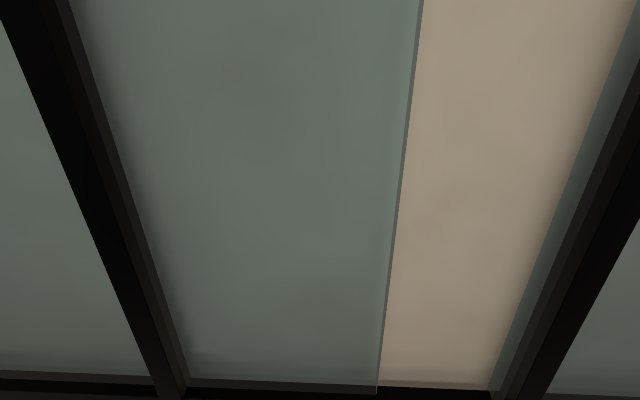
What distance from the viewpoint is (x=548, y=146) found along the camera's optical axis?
60.5cm

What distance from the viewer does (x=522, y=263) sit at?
73.6cm

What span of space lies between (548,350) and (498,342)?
154 mm

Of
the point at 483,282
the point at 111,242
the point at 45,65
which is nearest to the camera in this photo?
the point at 45,65

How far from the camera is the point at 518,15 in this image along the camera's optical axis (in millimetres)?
508

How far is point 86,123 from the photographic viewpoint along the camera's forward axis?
0.526 meters

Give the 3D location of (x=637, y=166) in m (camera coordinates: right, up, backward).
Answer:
(0.403, 0.043, -0.507)

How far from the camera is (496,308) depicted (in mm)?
805

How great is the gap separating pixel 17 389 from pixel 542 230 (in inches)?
45.26

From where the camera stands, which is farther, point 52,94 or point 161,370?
point 161,370

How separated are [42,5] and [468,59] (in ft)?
1.708

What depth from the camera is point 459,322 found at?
83.4 cm

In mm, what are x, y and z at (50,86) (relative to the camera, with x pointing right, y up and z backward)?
(-330, 139, -488)

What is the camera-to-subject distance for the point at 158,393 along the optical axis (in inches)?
33.94

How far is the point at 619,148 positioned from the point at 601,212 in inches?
3.59

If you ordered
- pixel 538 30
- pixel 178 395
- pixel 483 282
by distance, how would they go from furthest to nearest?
1. pixel 178 395
2. pixel 483 282
3. pixel 538 30

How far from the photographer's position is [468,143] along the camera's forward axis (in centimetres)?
60.9

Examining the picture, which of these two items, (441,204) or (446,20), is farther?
(441,204)

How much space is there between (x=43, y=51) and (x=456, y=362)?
0.946 m

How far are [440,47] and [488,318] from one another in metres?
0.565

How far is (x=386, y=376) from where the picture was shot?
0.953 m

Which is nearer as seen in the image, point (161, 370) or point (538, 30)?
point (538, 30)

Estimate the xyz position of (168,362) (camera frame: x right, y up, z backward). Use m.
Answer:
(-0.303, -0.325, -0.798)
